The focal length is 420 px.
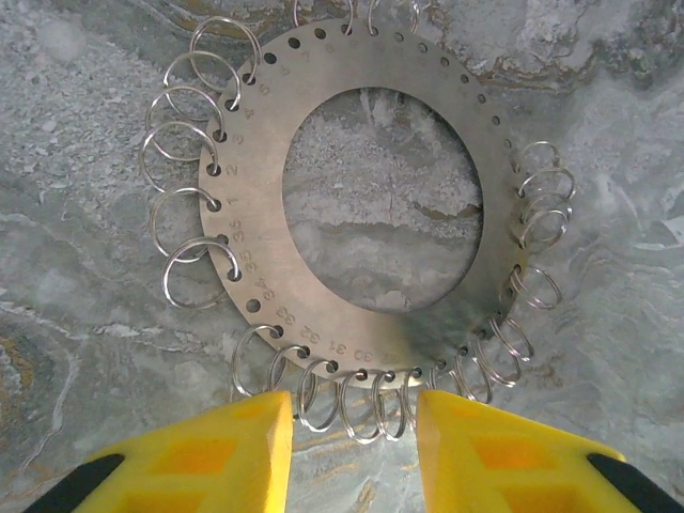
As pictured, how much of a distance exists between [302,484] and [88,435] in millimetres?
66

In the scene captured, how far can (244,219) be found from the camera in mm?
139

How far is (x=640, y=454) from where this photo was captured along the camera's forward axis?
0.663ft

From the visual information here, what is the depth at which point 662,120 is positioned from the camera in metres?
0.241

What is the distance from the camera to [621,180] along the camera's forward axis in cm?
22.0

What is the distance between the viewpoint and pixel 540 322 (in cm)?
18.6

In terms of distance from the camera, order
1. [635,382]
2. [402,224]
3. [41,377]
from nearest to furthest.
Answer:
[41,377] < [402,224] < [635,382]

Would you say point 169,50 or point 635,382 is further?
point 635,382

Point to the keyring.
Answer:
[215, 199]

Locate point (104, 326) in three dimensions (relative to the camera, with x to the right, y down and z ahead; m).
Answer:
(-0.070, 0.020, 0.120)

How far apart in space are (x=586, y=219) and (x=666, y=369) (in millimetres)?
92

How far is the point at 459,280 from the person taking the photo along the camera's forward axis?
6.73 inches

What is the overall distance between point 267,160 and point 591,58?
0.624 feet

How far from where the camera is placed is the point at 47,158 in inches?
4.67

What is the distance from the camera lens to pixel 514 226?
18.4cm

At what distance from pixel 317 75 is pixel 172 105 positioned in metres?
0.053

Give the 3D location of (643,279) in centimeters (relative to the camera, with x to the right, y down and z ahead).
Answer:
(15.6, 1.2, 21.8)

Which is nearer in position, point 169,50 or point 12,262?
point 12,262
